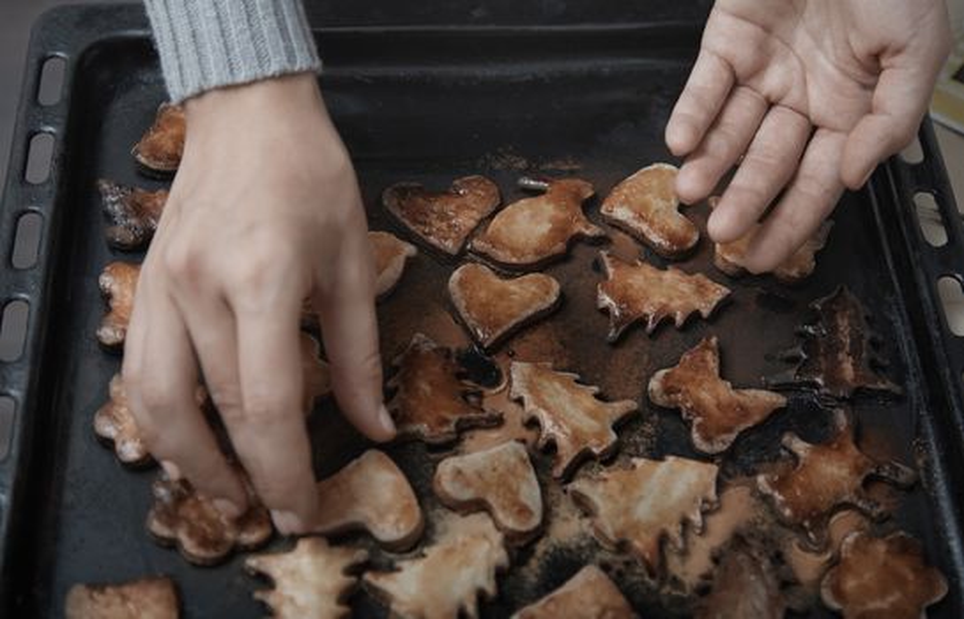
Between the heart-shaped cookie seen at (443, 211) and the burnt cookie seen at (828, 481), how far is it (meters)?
About 0.19 m.
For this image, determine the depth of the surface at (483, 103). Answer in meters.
About 0.69 m.
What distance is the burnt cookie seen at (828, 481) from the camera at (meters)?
About 0.60 m.
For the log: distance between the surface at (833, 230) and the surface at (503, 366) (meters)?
About 0.16 m.
